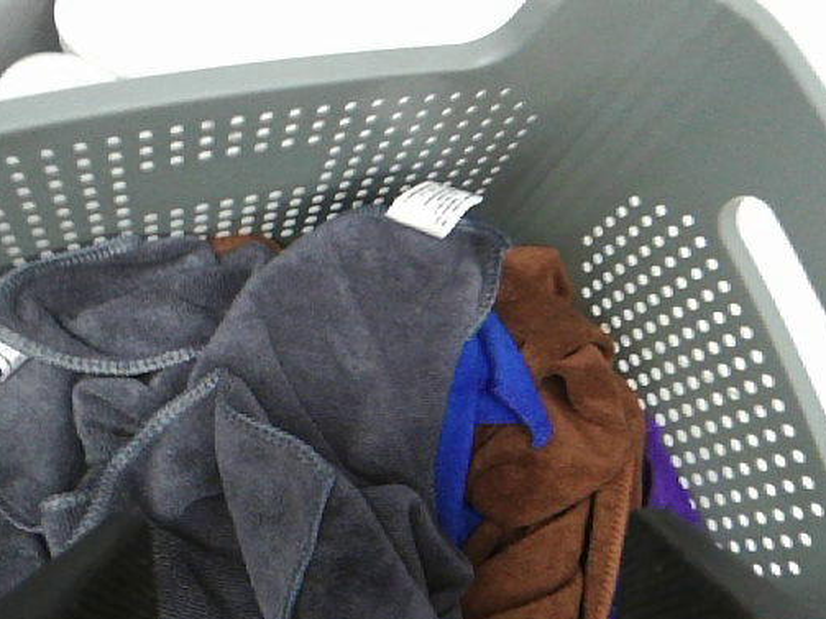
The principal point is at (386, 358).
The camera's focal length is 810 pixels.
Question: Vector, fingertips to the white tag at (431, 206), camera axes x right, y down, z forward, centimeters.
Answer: (1.8, -9.4, 20.9)

